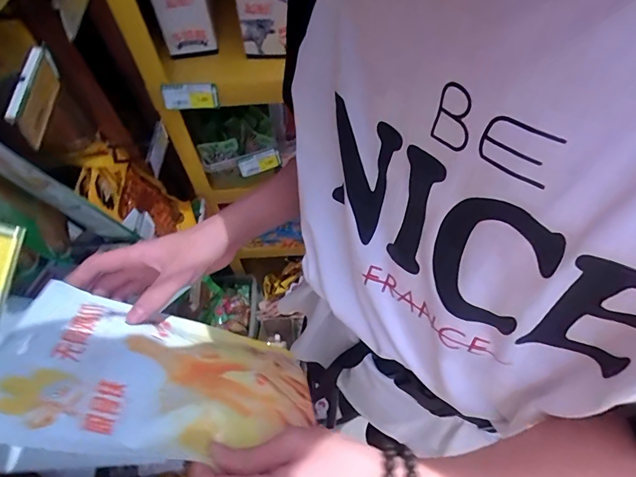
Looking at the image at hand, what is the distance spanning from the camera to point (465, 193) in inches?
9.41

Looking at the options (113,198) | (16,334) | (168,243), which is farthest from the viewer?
(113,198)

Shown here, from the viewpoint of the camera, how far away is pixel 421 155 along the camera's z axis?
255 mm

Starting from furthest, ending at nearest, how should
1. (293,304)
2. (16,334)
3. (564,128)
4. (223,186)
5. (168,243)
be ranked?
(223,186) → (293,304) → (168,243) → (16,334) → (564,128)

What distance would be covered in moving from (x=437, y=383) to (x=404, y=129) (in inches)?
8.38

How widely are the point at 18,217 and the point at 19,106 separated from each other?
0.20m

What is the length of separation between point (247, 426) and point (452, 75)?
27.0 centimetres

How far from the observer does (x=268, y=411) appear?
12.76 inches

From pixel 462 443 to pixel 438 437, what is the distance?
0.084 ft

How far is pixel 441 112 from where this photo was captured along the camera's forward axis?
229mm

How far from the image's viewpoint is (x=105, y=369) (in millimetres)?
291

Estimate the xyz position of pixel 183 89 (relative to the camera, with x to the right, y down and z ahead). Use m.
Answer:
(-0.216, -0.239, 0.657)

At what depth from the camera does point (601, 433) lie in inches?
11.45

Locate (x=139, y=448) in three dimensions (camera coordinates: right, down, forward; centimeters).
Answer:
(-11.1, 13.1, 25.5)

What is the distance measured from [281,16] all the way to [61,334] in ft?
1.83

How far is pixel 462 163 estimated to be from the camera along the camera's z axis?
230mm

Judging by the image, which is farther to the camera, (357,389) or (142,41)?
(142,41)

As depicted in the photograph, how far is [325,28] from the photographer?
0.29 metres

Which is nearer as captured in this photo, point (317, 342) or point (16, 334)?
point (16, 334)

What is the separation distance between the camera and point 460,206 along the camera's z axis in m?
0.25

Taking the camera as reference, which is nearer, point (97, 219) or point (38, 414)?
point (38, 414)

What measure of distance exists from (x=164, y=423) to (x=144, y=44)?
53.7 cm

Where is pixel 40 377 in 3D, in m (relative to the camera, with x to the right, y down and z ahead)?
(-0.183, 0.092, 0.269)
